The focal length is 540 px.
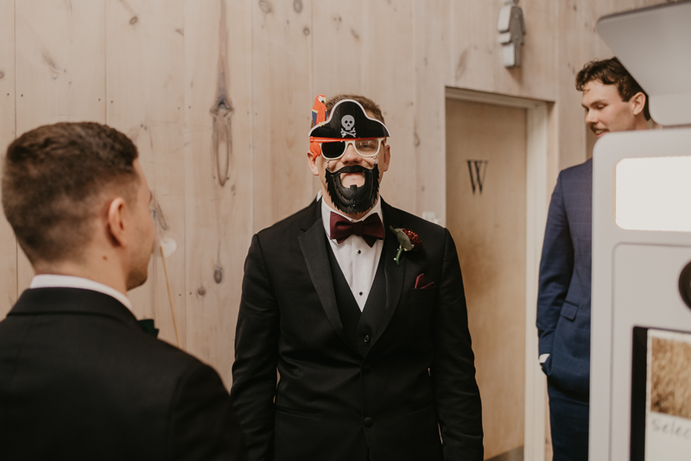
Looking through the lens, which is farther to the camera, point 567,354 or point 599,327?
point 567,354

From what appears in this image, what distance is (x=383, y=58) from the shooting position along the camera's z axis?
7.71ft

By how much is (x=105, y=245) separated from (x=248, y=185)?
121cm

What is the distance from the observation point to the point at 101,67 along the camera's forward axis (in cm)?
170

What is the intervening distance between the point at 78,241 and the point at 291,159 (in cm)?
136

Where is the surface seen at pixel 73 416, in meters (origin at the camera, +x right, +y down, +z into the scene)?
(-0.34, 0.23, 0.68)

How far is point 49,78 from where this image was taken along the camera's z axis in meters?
1.61

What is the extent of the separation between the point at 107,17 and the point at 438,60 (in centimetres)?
147

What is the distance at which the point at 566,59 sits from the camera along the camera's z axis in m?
3.14

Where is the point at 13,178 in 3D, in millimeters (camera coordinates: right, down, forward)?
(-486, -76, 785)

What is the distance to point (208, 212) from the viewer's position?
1.91m

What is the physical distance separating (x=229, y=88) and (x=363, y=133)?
2.27 ft

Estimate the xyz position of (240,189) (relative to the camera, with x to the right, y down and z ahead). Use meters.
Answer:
(-0.39, -0.15, 1.97)

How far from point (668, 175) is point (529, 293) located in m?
2.65

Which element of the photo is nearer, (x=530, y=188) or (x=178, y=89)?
(x=178, y=89)

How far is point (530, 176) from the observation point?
3.20 metres

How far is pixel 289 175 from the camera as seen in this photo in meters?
2.09

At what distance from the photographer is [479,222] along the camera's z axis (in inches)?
116

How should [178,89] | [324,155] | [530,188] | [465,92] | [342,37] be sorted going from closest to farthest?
[324,155], [178,89], [342,37], [465,92], [530,188]

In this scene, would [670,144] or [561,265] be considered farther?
[561,265]

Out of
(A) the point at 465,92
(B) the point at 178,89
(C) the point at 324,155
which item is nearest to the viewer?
(C) the point at 324,155

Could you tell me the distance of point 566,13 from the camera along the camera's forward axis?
3146 mm

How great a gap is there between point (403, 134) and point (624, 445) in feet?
6.08
